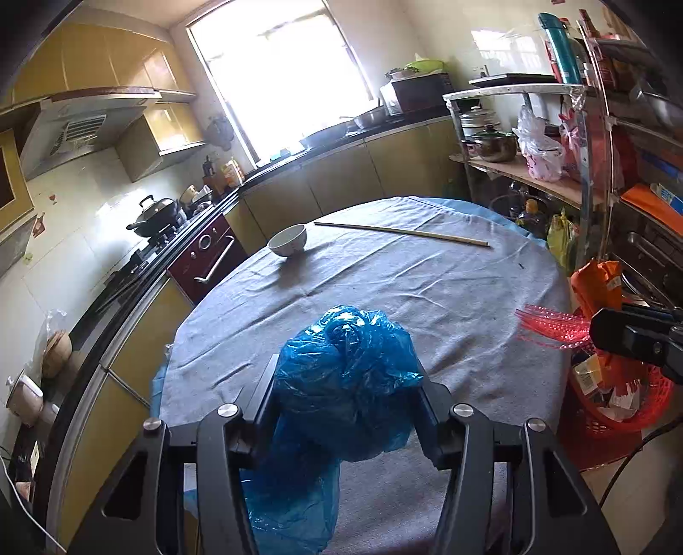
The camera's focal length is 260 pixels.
### Can you tell how far the crumpled blue plastic bag at pixel (348, 376) is from the camera?
Around 0.086 meters.

### dist the crumpled blue plastic bag at pixel (348, 376) to the point at (365, 466)?
Around 0.211 meters.

### i need the depth for the point at (301, 334)
Around 0.105 meters.

### The point at (138, 302) vs the point at (305, 156): is the first one farther from the camera? (Y/N)
N.

### From the point at (305, 156), how far is the point at (237, 123)?
Around 0.912 meters.

### Taking depth into account, what's the distance between the point at (547, 343) and the point at (138, 302)?
Around 0.921 meters.

### From the camera's point of view, is the point at (237, 123) or the point at (547, 343) farther away?
The point at (237, 123).

### What's farther from the viewpoint: the point at (125, 199) or the point at (365, 466)?
The point at (125, 199).

